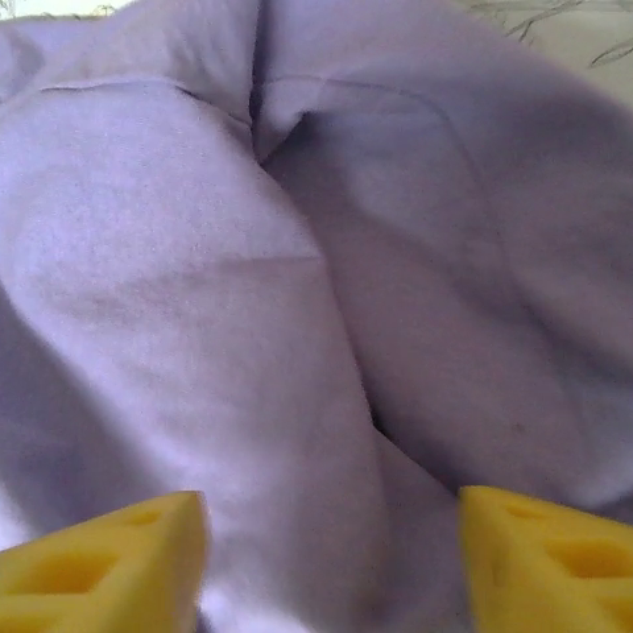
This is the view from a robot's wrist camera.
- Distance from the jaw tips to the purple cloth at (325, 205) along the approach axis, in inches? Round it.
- about 3 in
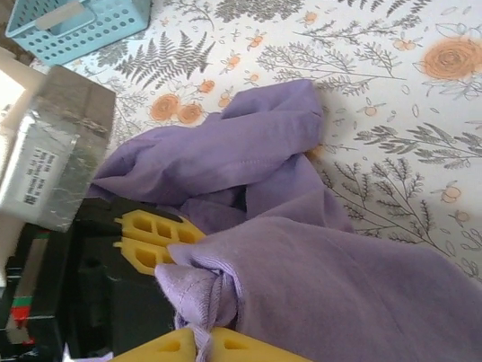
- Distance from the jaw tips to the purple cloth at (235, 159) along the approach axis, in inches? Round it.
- about 8 in
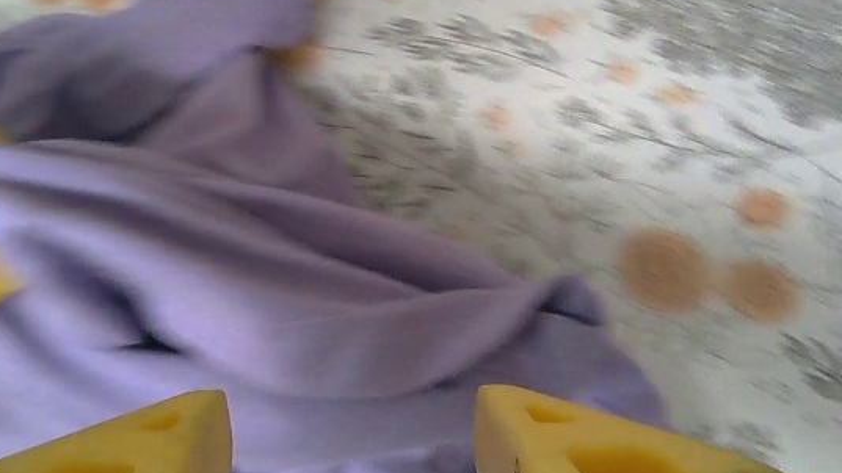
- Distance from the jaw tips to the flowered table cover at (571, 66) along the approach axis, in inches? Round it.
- about 10 in
